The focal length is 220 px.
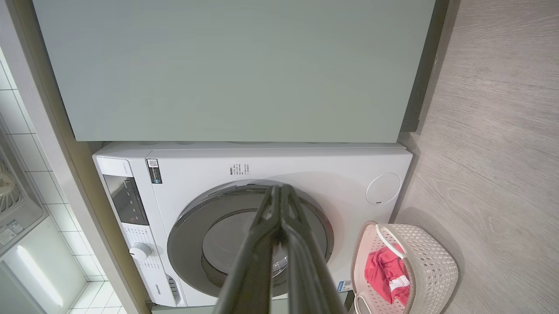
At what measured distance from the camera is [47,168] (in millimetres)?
829

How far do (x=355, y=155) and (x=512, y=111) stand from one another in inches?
12.65

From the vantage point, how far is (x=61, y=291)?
997 mm

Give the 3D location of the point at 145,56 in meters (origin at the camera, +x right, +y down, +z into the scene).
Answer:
(-0.278, -0.245, 0.429)

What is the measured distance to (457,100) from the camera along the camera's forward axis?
50.6 centimetres

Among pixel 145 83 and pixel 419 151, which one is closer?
pixel 145 83

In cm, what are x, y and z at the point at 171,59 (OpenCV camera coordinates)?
(-22.6, -24.3, 43.8)

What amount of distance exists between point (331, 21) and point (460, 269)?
2.126 ft

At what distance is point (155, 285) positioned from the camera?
0.755 m

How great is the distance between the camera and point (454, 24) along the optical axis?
19.73 inches

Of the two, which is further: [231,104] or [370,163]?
[370,163]

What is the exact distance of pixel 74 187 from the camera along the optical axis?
1.733ft

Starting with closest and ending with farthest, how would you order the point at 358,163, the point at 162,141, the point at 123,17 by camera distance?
1. the point at 123,17
2. the point at 162,141
3. the point at 358,163

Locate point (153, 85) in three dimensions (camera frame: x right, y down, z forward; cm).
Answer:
(-27.3, -19.5, 45.5)

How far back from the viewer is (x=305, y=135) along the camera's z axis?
21.88 inches

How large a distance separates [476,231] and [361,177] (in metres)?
0.284

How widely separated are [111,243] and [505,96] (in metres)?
1.056

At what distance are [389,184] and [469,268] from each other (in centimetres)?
27.6

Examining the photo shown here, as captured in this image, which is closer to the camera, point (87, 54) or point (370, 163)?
point (87, 54)

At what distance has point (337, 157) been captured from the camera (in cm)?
58.3

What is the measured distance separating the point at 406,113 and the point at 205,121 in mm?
537

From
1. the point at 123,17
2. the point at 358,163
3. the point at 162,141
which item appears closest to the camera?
the point at 123,17

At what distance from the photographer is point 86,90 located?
1.436ft
